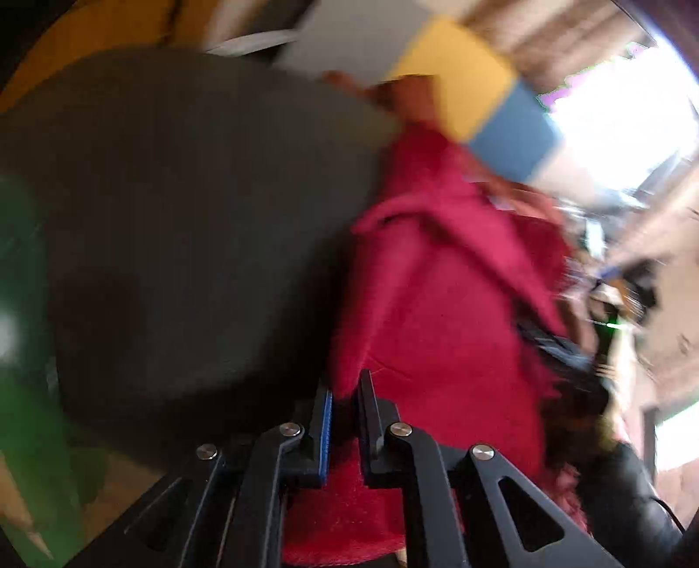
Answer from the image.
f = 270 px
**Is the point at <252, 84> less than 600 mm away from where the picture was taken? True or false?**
true

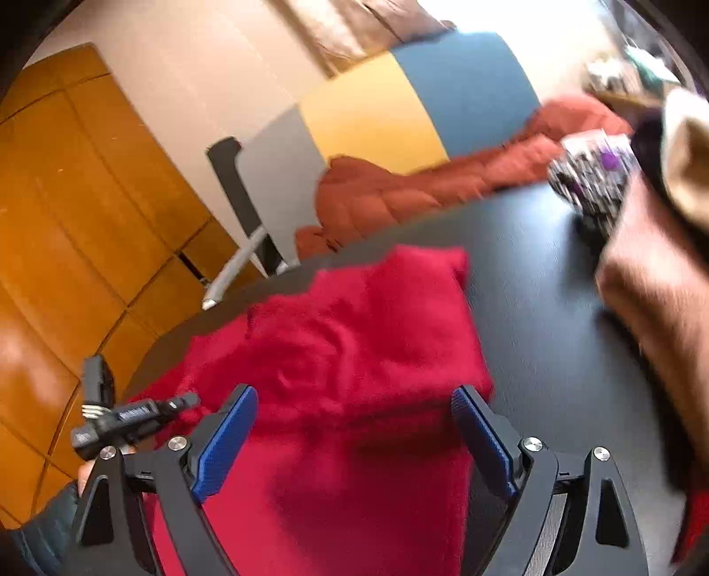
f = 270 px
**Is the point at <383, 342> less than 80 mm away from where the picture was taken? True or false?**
false

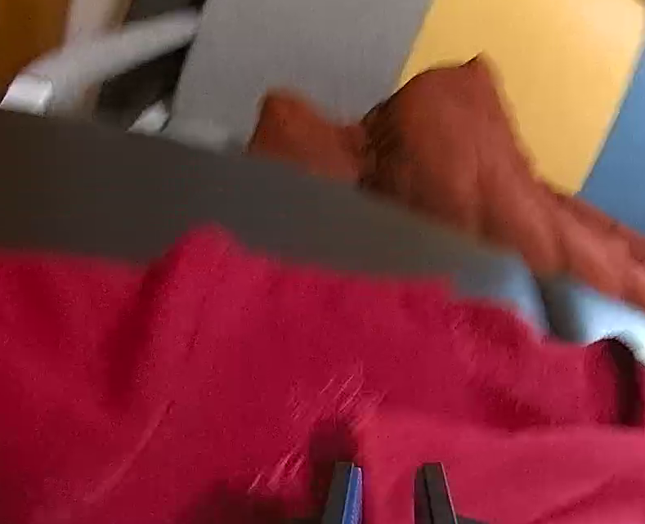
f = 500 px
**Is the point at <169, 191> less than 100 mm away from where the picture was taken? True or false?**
false

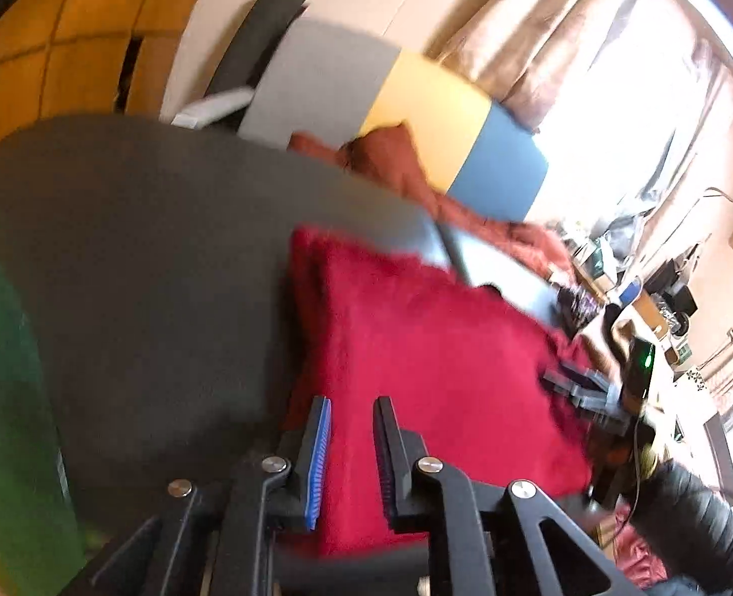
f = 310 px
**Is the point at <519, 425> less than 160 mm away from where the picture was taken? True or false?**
false

